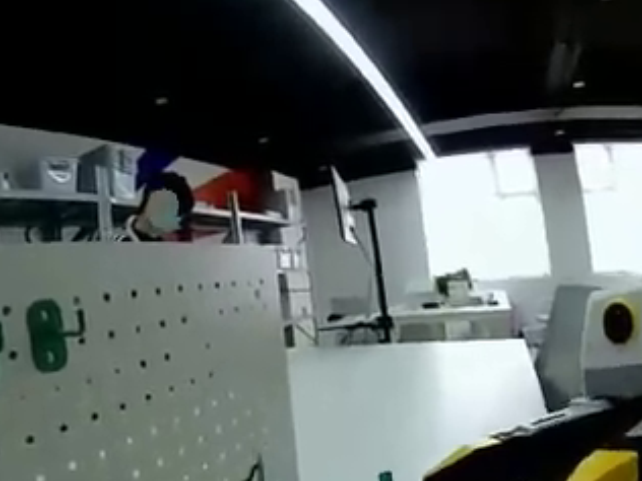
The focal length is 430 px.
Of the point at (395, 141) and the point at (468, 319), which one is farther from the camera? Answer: The point at (395, 141).
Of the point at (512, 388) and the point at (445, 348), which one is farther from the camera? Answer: The point at (445, 348).
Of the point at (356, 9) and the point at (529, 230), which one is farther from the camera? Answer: The point at (529, 230).
